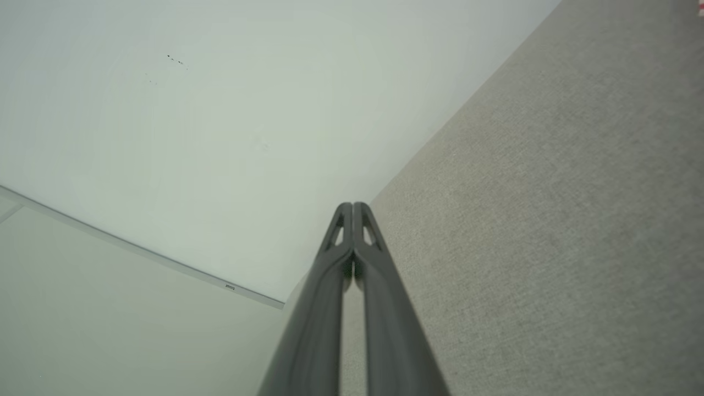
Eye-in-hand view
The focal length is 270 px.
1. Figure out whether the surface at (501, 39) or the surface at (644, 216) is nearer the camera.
the surface at (644, 216)
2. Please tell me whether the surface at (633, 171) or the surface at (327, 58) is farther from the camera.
the surface at (327, 58)
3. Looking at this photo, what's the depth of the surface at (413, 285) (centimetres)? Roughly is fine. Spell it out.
twenty-eight centimetres
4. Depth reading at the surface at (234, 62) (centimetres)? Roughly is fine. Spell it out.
fifty-six centimetres
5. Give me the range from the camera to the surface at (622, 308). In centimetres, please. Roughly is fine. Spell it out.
thirteen centimetres
